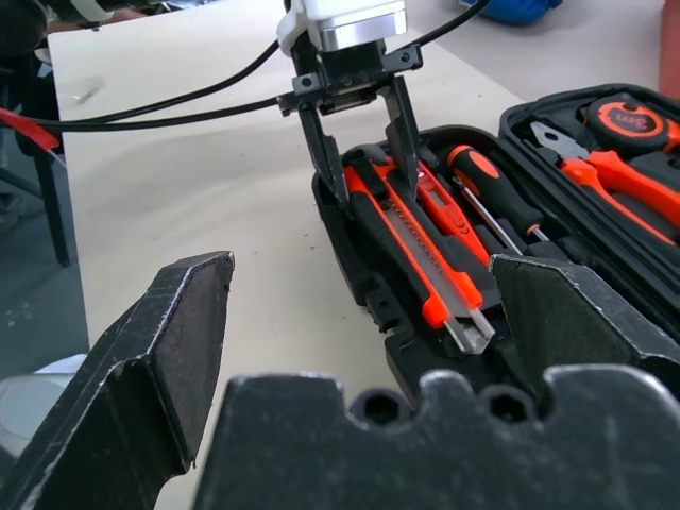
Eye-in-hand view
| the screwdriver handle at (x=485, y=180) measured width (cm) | 2.1 |
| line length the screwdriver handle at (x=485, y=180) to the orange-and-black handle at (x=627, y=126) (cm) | 12.2 |
